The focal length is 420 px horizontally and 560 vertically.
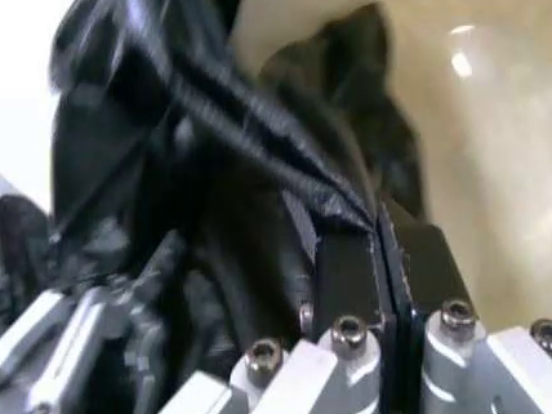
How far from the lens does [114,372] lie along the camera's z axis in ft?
0.59

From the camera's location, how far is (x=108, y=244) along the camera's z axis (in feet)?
0.61

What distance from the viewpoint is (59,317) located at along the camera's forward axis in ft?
0.63

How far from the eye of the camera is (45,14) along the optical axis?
21.73 inches

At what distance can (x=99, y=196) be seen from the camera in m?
0.18

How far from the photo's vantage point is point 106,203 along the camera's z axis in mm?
186

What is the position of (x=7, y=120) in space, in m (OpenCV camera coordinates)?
(-0.402, -0.097, 0.679)

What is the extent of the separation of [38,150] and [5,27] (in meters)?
0.17

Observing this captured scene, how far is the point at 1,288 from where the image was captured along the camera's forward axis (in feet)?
2.81

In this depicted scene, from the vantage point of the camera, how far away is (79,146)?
7.06 inches

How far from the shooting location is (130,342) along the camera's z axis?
0.18m

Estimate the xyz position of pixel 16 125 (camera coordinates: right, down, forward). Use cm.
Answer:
(-39.2, -9.3, 68.3)

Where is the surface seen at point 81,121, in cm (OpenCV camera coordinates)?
(-7.8, -2.6, 17.9)

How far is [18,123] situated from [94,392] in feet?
2.03
